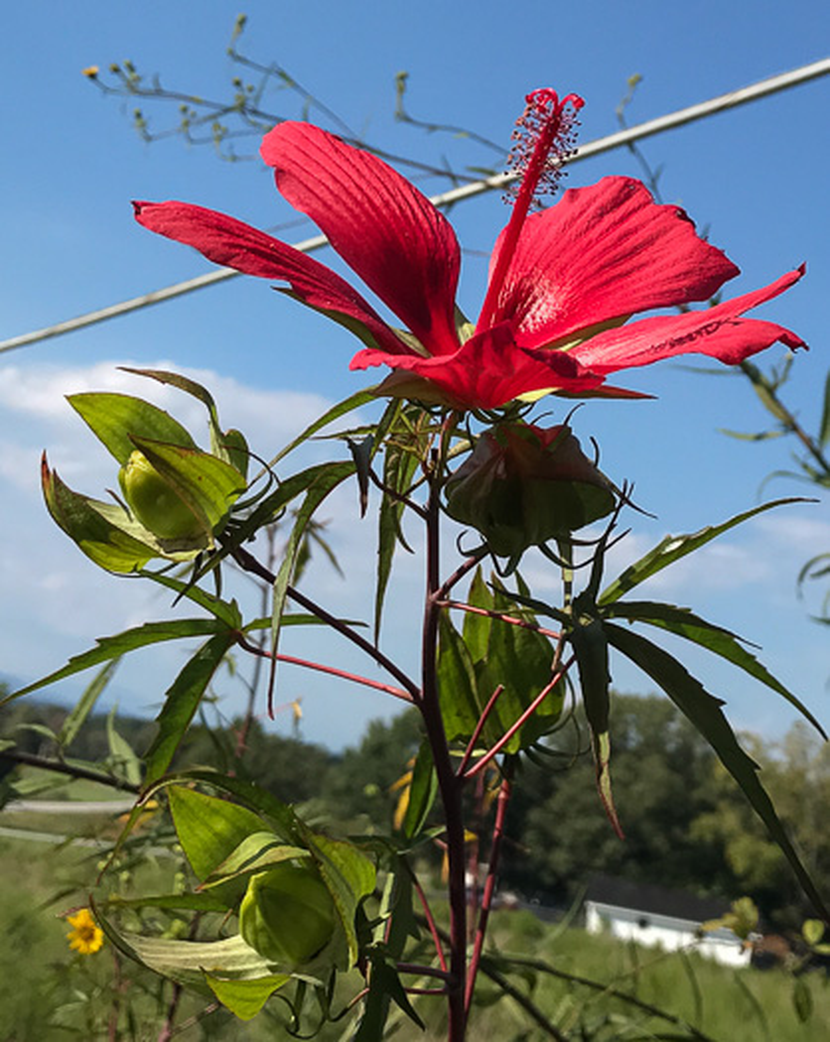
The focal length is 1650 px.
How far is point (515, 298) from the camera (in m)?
0.414
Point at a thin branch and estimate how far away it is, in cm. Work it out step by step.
Pixel: (489, 882)
Edges: (467, 1015), (511, 763)
Size in the image = sqrt((511 - 467)^2 + (1015 - 763)^2) = 256 px
Actual size ≈ 7.6 cm
Depth = focal length * actual size / size in the image = 1650 * 7.6 / 256 = 49.0 cm
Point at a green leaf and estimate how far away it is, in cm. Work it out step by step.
Pixel: (296, 538)
Edges: (273, 675), (330, 465)
Size in the image = sqrt((330 - 273)^2 + (675 - 465)^2) = 218 px
Actual size ≈ 5.0 cm
Depth = focal length * actual size / size in the image = 1650 * 5.0 / 218 = 37.8 cm
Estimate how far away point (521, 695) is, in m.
0.474
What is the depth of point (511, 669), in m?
0.473
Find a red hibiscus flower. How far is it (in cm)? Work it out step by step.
Pixel: (529, 270)
Edges: (136, 211), (803, 342)
Size in the image = sqrt((803 - 136)^2 + (342 - 211)^2) = 680 px
Actual size ≈ 16.3 cm
Depth = focal length * actual size / size in the image = 1650 * 16.3 / 680 = 39.6 cm
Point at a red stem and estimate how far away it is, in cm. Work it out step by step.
Pixel: (443, 775)
Edges: (431, 481), (463, 1041)
Size in the image = sqrt((463 - 431)^2 + (1041 - 481)^2) = 561 px
Actual size ≈ 13.8 cm
Depth = focal length * actual size / size in the image = 1650 * 13.8 / 561 = 40.6 cm
